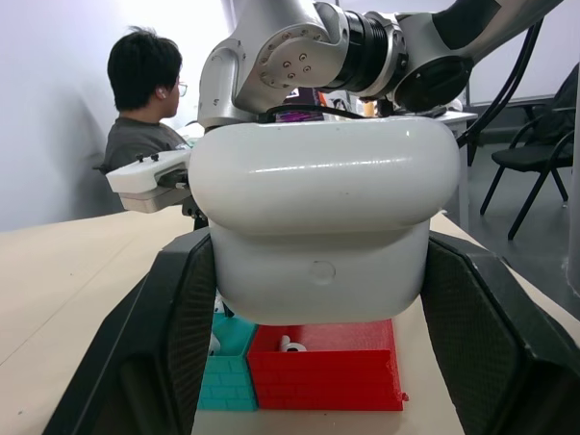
The depth at pixel (x=379, y=261) is 8.3 cm.
Pixel (x=432, y=25) is at a depth of 29.1 cm.
In camera coordinates, pixel (x=381, y=22) has a depth of 28.6 cm.
Of pixel (x=431, y=255) and pixel (x=79, y=303), the one sitting further away is pixel (x=79, y=303).
Pixel (x=245, y=382) is at a depth of 22.3 cm.
The distance between the lens and pixel (x=295, y=291) is 8.6 cm.
The estimated distance from pixel (x=381, y=22) to pixel (x=432, y=25) is 4.1 cm.
